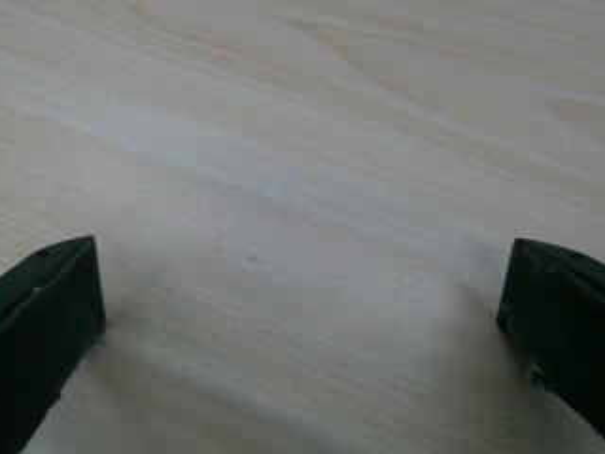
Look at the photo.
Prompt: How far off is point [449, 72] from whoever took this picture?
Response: 138 millimetres

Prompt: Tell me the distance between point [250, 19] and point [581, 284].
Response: 128 millimetres

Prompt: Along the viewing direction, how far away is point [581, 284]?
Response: 71 millimetres

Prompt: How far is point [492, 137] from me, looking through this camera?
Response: 127 millimetres

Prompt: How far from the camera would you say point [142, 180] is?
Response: 111 millimetres

